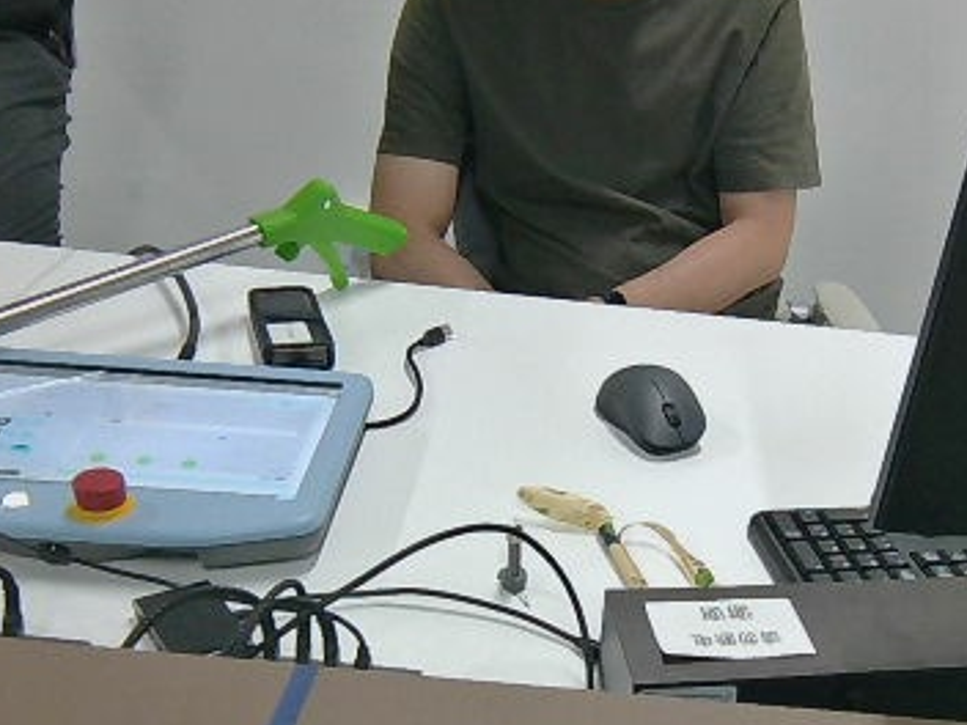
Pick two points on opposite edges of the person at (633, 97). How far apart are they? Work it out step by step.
Real size ≈ 46.5 cm
Endpoints: (389, 72), (810, 116)
Size in pixels = √((810 - 389)² + (116 - 72)²) = 423 px
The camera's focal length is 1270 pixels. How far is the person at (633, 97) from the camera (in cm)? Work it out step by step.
Depth = focal length × real size / size in pixels = 1270 × 46.5 / 423 = 139.6 cm
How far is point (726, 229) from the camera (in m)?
1.412
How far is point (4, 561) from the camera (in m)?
0.739
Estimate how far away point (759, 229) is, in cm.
140.6
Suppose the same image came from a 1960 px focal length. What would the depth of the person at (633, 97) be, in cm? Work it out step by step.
Depth = focal length × real size / size in pixels = 1960 × 46.5 / 423 = 215.5 cm
